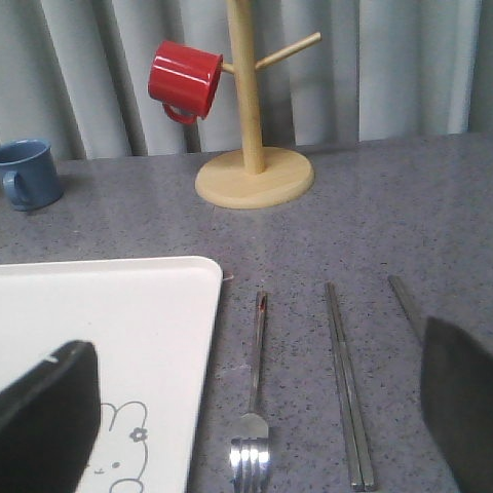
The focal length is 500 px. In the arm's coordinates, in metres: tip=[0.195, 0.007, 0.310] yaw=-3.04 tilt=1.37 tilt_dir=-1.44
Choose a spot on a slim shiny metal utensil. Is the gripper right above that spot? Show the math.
Slim shiny metal utensil: at (361, 469)
Where the gripper would land: below the picture
Offset right in the picture ~ 0.032 m
Offset up in the picture ~ 0.103 m
Picture right, in the arm's axes = (cos(yaw), sin(yaw)) = (cos(-3.04), sin(-3.04)) = (-0.995, -0.101)
Picture up, in the arm's axes = (-sin(yaw), cos(yaw)) = (0.101, -0.995)
Move = offset right * picture right + offset up * picture up = 0.032 * (-0.995, -0.101) + 0.103 * (0.101, -0.995) = (-0.021, -0.106) m
New position = tip + move = (0.195, 0.007) + (-0.021, -0.106) = (0.174, -0.099) m
Distance to move = sqrt((-0.021)**2 + (-0.106)**2) = 0.108 m
Lined up (within 0.02 m)? 0.108 >= 0.02, so no
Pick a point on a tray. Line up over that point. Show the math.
Tray: at (146, 310)
Where the gripper would land: below the picture
Offset right in the picture ~ -0.127 m
Offset up in the picture ~ 0.260 m
Picture right, in the arm's axes = (cos(yaw), sin(yaw)) = (cos(-3.04), sin(-3.04)) = (-0.995, -0.101)
Picture up, in the arm's axes = (-sin(yaw), cos(yaw)) = (0.101, -0.995)
Move = offset right * picture right + offset up * picture up = -0.127 * (-0.995, -0.101) + 0.260 * (0.101, -0.995) = (0.153, -0.246) m
New position = tip + move = (0.195, 0.007) + (0.153, -0.246) = (0.348, -0.239) m
Distance to move = sqrt(0.153**2 + (-0.246)**2) = 0.290 m
Lined up already (within 0.02 m)? 0.290 >= 0.02, so no
